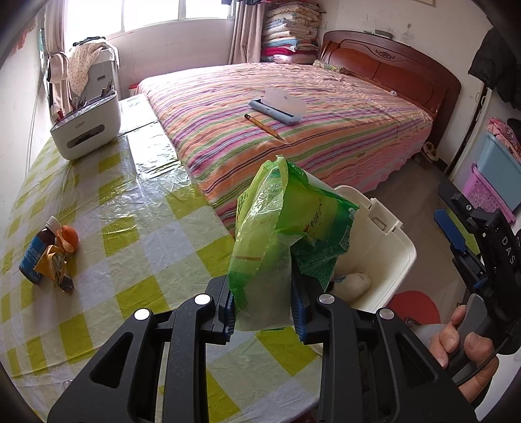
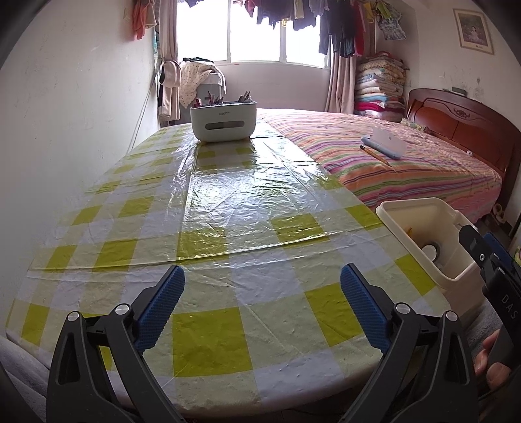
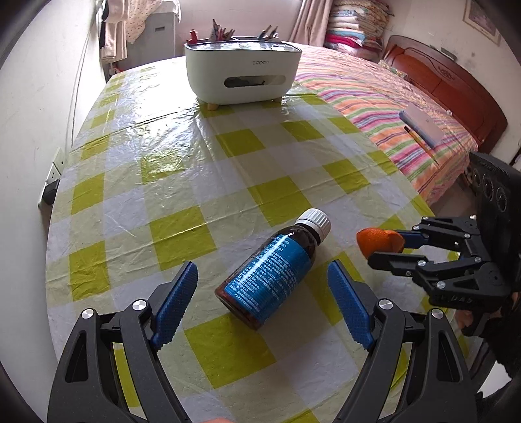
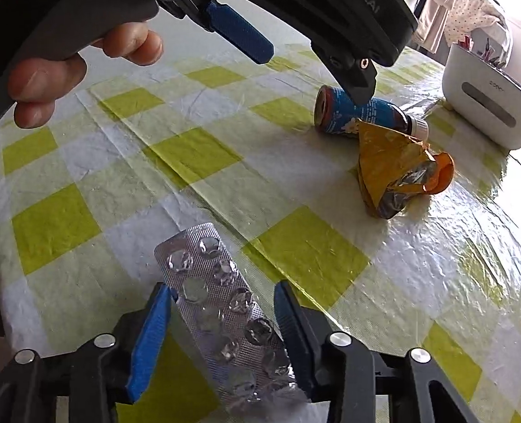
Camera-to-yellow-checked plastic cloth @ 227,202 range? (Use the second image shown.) 287 mm
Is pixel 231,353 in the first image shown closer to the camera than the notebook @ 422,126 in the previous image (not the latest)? Yep
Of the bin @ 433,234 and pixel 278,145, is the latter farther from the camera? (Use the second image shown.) Yep
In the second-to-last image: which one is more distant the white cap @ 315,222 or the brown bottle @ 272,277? The white cap
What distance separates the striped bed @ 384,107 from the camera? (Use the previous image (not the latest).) 457 mm
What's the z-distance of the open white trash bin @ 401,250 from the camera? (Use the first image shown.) 251 mm
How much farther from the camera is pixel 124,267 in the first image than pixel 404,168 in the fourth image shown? 28 mm
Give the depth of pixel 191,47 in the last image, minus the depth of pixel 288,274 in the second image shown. 301 mm
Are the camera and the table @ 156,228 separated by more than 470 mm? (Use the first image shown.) Nope
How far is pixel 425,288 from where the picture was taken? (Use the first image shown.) 674 mm
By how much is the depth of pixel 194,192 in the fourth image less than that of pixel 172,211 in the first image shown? 81 mm
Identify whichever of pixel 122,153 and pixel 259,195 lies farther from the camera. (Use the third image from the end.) Pixel 122,153
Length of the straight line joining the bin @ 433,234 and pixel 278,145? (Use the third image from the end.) 457 mm
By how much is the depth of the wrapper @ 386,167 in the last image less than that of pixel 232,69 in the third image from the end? 1991 mm
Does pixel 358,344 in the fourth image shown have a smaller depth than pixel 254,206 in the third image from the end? Yep
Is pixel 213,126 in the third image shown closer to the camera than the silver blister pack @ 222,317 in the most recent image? Nope
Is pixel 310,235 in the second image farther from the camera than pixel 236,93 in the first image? Nope
